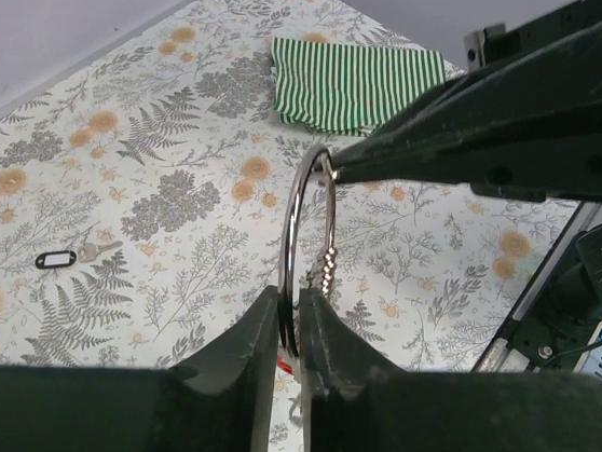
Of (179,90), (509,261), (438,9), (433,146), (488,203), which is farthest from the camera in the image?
(438,9)

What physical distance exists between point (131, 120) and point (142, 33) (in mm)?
191

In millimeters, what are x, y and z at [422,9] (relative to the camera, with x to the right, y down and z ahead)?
(207, -370, 729)

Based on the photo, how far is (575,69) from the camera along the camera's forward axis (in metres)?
0.127

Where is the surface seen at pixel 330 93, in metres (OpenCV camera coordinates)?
(0.044, -0.198, 0.636)

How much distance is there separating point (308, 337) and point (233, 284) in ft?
1.350

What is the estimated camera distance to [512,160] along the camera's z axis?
0.151 m

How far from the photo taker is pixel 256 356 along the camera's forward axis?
0.084 metres

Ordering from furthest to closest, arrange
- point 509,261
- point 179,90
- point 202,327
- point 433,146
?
point 179,90
point 509,261
point 202,327
point 433,146

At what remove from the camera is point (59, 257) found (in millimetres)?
501

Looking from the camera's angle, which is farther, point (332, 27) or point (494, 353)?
point (332, 27)

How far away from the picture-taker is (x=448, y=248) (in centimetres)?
53.7

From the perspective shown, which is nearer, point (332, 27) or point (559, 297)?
point (559, 297)

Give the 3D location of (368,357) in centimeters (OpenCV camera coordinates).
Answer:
(1.4, 2.7, 8.4)

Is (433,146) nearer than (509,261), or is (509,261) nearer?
(433,146)

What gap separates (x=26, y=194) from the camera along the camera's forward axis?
1.787 feet

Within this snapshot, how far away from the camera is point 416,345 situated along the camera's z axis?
47.3cm

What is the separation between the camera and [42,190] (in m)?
0.549

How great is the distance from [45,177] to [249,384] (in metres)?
0.600

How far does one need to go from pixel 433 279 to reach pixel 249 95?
0.383 meters

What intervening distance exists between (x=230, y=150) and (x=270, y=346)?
20.13 inches

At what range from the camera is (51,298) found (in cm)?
47.8

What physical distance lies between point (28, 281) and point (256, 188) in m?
0.298
